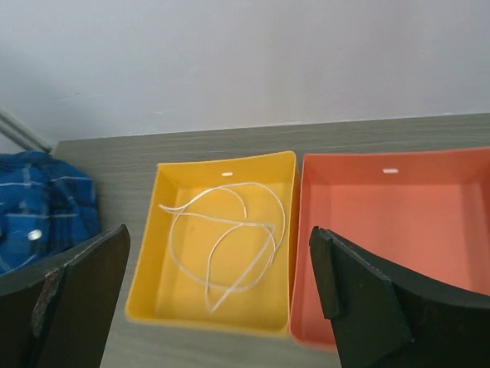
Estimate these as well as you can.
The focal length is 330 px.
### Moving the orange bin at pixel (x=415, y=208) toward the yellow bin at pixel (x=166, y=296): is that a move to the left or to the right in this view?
left

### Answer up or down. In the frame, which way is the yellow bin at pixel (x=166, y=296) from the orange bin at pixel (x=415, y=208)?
down

